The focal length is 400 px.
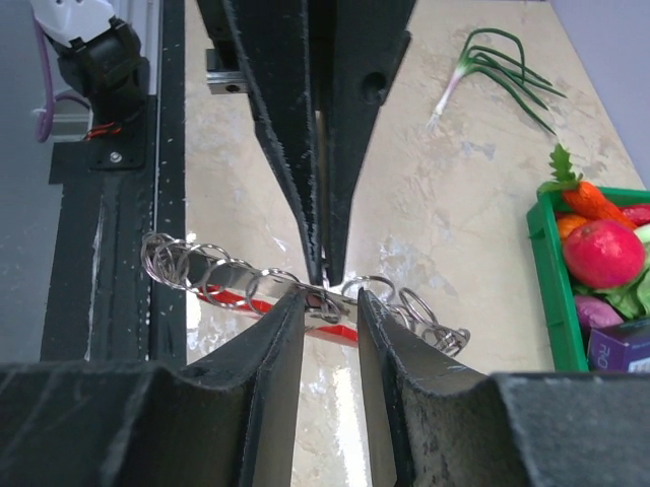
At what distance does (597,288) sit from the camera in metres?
0.461

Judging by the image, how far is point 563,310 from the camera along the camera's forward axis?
469 mm

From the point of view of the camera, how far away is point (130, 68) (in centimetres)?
47.8

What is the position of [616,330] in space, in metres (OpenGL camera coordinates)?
(0.304, -0.087, -0.423)

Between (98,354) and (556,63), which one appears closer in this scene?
(98,354)

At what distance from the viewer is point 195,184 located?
21.24 inches

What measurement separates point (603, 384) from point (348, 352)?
0.455m

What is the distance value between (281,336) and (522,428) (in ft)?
0.235

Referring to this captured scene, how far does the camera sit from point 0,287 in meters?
0.450

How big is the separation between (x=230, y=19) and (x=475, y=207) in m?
0.529

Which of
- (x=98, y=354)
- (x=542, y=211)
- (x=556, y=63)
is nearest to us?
(x=98, y=354)

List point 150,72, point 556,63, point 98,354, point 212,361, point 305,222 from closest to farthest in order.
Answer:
point 212,361, point 305,222, point 98,354, point 150,72, point 556,63

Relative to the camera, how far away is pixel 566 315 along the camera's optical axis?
46.2 centimetres

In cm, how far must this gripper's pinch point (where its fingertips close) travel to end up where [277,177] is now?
6.0

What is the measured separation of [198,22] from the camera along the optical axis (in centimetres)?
66.1

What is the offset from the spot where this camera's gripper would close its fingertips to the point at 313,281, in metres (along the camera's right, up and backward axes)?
(-0.006, 0.005, -0.011)

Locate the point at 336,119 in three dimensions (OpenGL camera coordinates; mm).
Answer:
(1, 41, -124)

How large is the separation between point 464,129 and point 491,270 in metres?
0.238

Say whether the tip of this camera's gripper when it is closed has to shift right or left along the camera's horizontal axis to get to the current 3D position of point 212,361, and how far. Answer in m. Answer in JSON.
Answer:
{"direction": "left", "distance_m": 0.023}

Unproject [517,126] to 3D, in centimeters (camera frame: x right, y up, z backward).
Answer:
(30.1, 20.2, -64.8)

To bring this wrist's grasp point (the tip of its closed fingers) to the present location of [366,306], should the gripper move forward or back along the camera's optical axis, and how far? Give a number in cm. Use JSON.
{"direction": "back", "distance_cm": 2.7}

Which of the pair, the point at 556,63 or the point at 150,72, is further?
the point at 556,63

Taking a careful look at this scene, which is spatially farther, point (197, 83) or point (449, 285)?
point (197, 83)

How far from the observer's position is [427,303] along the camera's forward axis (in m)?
0.509

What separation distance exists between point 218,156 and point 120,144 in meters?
0.131

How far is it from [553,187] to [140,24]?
2.205ft

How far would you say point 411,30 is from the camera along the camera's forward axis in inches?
27.94
